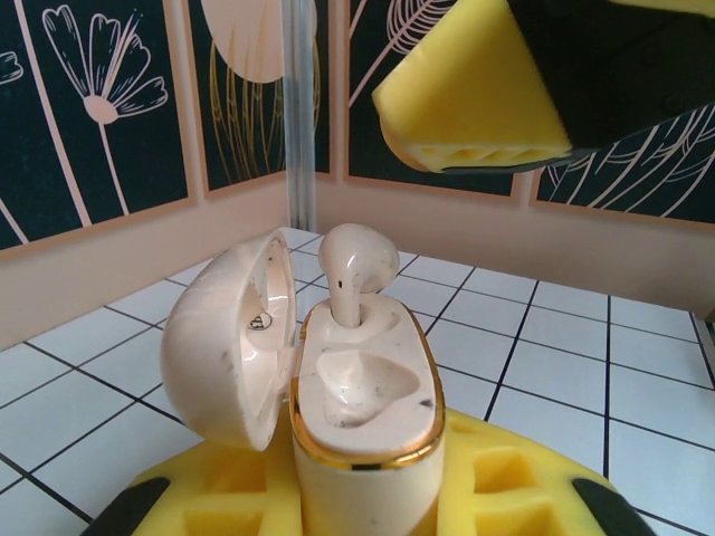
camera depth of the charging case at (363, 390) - 0.07 m.
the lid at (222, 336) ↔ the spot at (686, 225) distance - 0.76 m.
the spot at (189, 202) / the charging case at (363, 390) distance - 0.68 m.
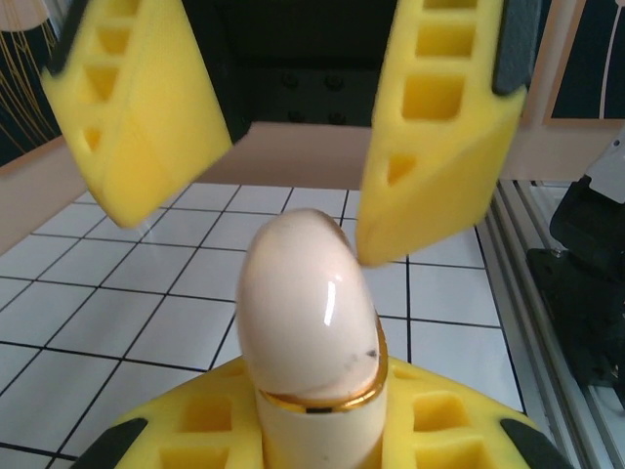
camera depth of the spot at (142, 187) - 0.09 m.
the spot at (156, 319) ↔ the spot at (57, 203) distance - 0.38 m.
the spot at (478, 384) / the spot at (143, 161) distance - 0.37 m.
